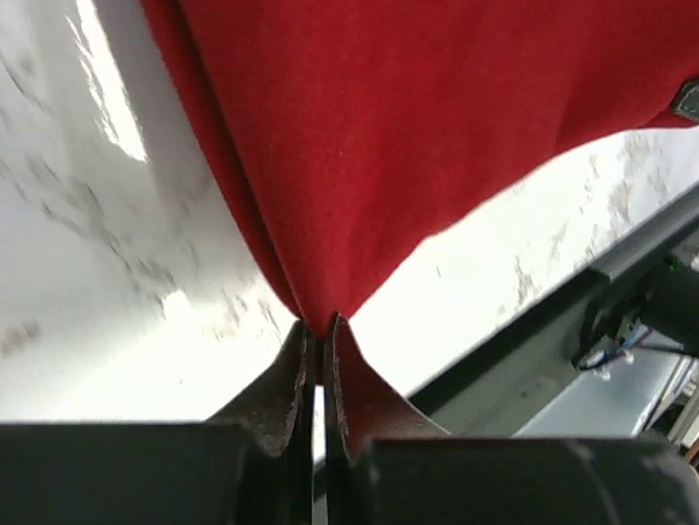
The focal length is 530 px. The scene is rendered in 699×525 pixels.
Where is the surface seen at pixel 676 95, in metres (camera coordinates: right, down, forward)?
(0.139, -0.071, 0.229)

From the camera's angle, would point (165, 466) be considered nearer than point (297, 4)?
Yes

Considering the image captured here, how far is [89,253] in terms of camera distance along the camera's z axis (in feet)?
0.421

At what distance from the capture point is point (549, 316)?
1.219ft

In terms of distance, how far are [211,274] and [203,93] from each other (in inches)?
2.16

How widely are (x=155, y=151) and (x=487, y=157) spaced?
0.127 m

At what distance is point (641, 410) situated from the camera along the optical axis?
0.823 meters

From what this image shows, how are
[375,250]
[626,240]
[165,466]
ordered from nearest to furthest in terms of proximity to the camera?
1. [165,466]
2. [375,250]
3. [626,240]

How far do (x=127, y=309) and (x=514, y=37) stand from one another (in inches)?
6.17

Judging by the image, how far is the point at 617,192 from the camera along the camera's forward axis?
13.55 inches

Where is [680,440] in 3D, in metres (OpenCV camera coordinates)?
(0.821, 0.442, 1.335)

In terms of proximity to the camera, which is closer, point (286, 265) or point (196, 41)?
point (196, 41)

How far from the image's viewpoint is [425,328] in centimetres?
26.2

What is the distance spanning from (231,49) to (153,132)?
0.027 m

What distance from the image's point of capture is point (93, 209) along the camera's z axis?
0.124 metres

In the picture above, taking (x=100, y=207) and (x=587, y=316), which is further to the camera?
(x=587, y=316)

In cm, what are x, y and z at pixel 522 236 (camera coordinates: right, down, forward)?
(9.2, -1.4, 28.5)

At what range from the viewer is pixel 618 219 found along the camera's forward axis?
370 millimetres

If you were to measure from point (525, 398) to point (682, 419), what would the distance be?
3.838 feet

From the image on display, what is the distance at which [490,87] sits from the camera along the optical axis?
191 mm

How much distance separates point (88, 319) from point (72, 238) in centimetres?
2.5

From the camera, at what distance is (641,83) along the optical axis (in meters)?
0.222

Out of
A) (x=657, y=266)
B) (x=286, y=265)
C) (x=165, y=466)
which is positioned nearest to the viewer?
(x=165, y=466)
